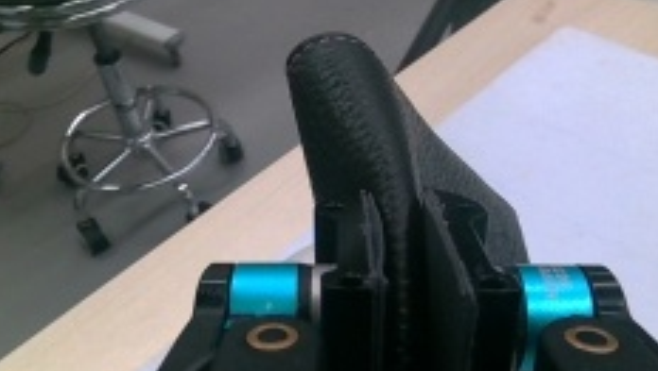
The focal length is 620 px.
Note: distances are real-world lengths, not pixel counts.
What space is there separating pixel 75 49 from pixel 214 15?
0.40 metres

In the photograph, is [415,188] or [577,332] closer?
[577,332]

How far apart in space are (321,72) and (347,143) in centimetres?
1.8

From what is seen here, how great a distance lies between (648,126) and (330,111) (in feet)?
1.22

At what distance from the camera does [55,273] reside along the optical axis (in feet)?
3.90

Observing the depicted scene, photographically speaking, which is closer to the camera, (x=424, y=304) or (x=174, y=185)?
(x=424, y=304)

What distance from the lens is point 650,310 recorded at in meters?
0.31

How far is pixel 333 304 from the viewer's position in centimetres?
8.0

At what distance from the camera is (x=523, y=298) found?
7.9 centimetres

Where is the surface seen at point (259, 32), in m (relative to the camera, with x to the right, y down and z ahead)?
(-0.190, -0.420, 1.750)

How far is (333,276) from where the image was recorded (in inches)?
3.31

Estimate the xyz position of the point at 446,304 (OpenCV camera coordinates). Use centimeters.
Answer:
(1.7, 1.7, 8.6)

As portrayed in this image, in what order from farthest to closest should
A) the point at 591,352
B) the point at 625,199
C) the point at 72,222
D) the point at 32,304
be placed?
the point at 72,222
the point at 32,304
the point at 625,199
the point at 591,352

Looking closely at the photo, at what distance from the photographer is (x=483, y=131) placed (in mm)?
423

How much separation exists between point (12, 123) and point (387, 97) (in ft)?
5.29

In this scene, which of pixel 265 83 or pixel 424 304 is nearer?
pixel 424 304

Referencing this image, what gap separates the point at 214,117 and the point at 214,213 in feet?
2.98

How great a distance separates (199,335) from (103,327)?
0.29m

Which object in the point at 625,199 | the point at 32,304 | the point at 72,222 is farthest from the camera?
the point at 72,222

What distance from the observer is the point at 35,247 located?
1.24 metres

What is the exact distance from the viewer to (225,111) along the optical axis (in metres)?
1.50

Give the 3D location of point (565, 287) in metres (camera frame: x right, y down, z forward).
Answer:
(0.032, 0.014, 0.082)

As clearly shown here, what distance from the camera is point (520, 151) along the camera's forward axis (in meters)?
0.41
